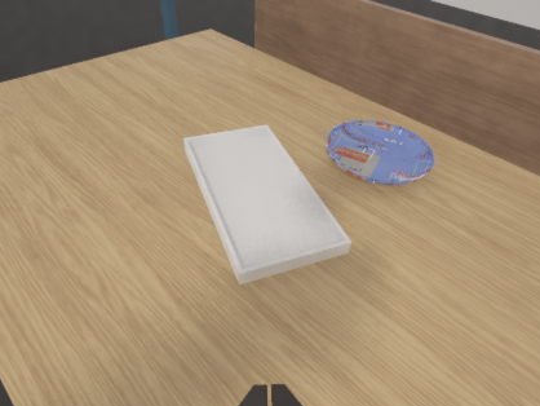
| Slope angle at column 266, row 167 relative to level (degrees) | 0° |
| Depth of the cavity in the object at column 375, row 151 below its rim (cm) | 1.6 cm |
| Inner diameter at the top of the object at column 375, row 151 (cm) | 15.4 cm |
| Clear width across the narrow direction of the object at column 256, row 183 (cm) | 12.2 cm |
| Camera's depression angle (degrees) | 42° |
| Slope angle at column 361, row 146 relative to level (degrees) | 0° |
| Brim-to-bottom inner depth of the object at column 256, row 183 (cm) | 1.4 cm |
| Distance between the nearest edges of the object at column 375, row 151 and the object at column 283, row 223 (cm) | 5.6 cm |
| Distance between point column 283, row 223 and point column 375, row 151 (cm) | 21.8 cm |
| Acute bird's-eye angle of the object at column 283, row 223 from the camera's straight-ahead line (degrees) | 25° |
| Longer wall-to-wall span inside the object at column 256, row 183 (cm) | 24.9 cm |
